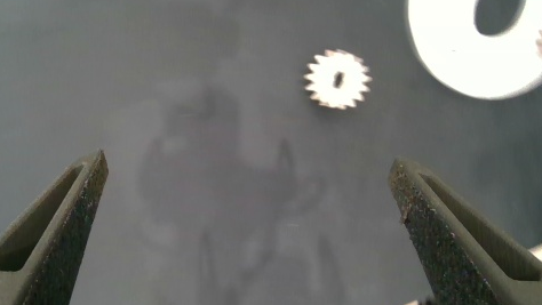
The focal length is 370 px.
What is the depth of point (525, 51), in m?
0.302
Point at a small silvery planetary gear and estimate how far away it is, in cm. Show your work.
Position in the image: (337, 78)
Edge pixels: (330, 106), (344, 52)
Apparent span = √((344 − 330)² + (106 − 52)²) = 56 px
True span ≈ 4.1 cm
Depth = focal length × true span / apparent span = 370 × 4.1 / 56 = 27.1 cm
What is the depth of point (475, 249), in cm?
8.4
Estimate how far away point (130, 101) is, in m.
0.300
